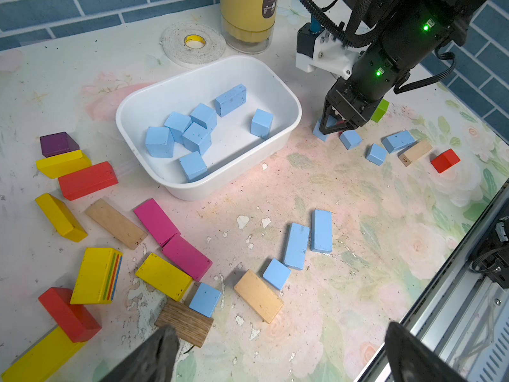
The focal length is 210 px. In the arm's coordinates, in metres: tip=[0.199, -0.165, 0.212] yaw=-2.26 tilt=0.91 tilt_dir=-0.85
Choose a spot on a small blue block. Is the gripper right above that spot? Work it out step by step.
Small blue block: pixel (202, 304)
Spot straight below the gripper: (249, 314)
Offset right in the picture ≈ -0.057 m
Offset up in the picture ≈ 0.011 m
Picture right, in the arm's axes = (cos(yaw), sin(yaw)) = (cos(-2.26), sin(-2.26)) = (-0.636, -0.772)
Picture up, in the arm's axes = (-sin(yaw), cos(yaw)) = (0.772, -0.636)
Move = offset right · picture right + offset up · picture up = -0.057 · (-0.636, -0.772) + 0.011 · (0.772, -0.636) = (0.045, 0.037) m
Target = tip + move = (0.199, -0.165) + (0.045, 0.037) = (0.244, -0.128) m
Distance to move = √(0.045² + 0.037²) = 0.058 m
Lined up (within 0.02 m)? 0.058 ≥ 0.02, so no
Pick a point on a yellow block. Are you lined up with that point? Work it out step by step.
Yellow block: pixel (58, 214)
Spot straight below the gripper: (249, 314)
Offset right in the picture ≈ -0.236 m
Offset up in the picture ≈ 0.105 m
Picture right, in the arm's axes = (cos(yaw), sin(yaw)) = (cos(-2.26), sin(-2.26)) = (-0.636, -0.772)
Picture up, in the arm's axes = (-sin(yaw), cos(yaw)) = (0.772, -0.636)
Move = offset right · picture right + offset up · picture up = -0.236 · (-0.636, -0.772) + 0.105 · (0.772, -0.636) = (0.231, 0.115) m
Target = tip + move = (0.199, -0.165) + (0.231, 0.115) = (0.430, -0.050) m
Distance to move = √(0.231² + 0.115²) = 0.258 m
Lined up (within 0.02 m)? 0.258 ≥ 0.02, so no
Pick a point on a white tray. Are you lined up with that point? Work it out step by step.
White tray: pixel (239, 67)
Spot straight below the gripper: (249, 314)
Offset right in the picture ≈ -0.040 m
Offset up in the picture ≈ 0.346 m
Picture right, in the arm's axes = (cos(yaw), sin(yaw)) = (cos(-2.26), sin(-2.26)) = (-0.636, -0.772)
Picture up, in the arm's axes = (-sin(yaw), cos(yaw)) = (0.772, -0.636)
Move = offset right · picture right + offset up · picture up = -0.040 · (-0.636, -0.772) + 0.346 · (0.772, -0.636) = (0.293, -0.189) m
Target = tip + move = (0.199, -0.165) + (0.293, -0.189) = (0.492, -0.354) m
Distance to move = √(0.293² + (-0.189)²) = 0.349 m
Lined up (within 0.02 m)? 0.349 ≥ 0.02, so no
